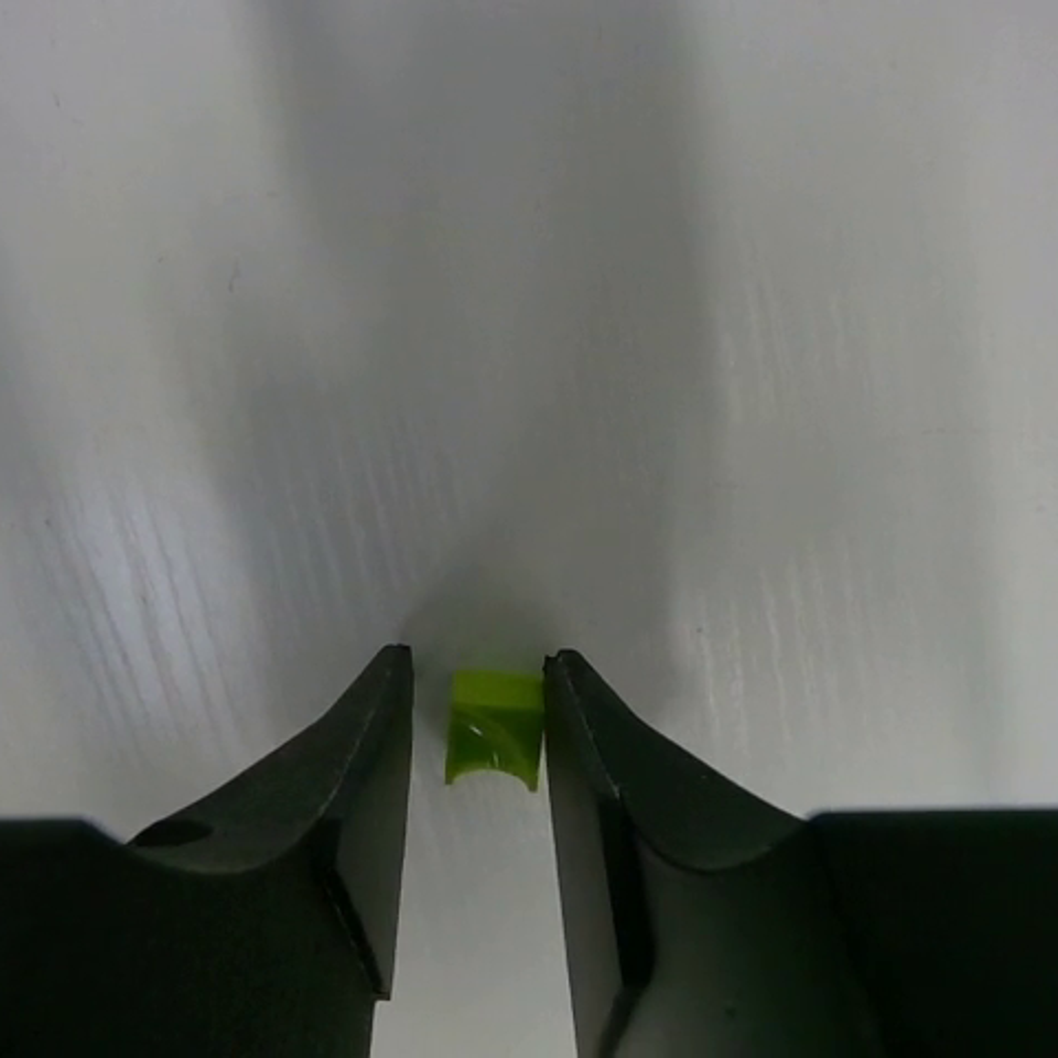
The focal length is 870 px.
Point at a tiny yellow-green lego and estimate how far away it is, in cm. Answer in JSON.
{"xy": [494, 706], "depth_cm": 14.3}
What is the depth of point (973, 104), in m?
0.13
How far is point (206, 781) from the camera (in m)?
0.16
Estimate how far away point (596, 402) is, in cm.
13.8
